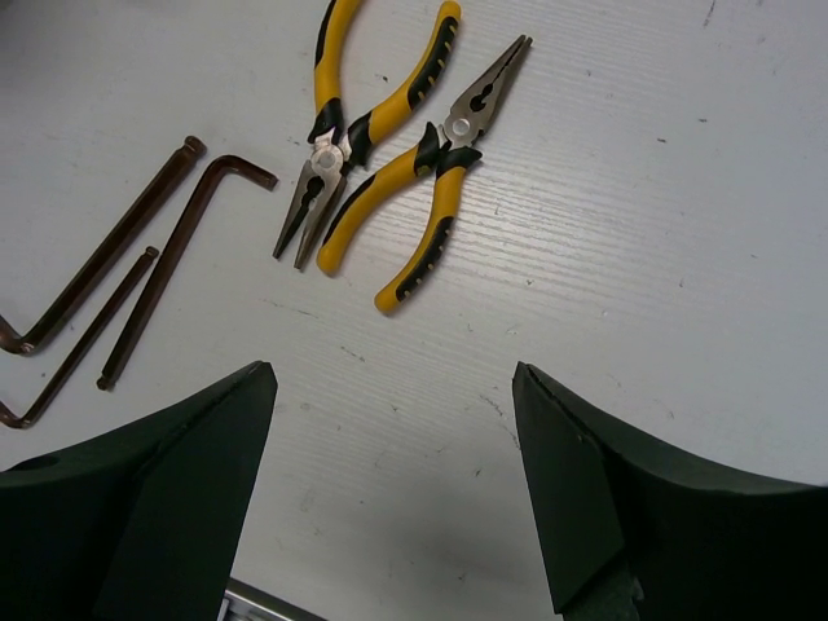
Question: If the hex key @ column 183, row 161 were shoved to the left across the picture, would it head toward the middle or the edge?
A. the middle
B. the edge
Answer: B

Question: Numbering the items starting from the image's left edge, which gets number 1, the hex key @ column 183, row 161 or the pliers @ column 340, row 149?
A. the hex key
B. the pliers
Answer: A

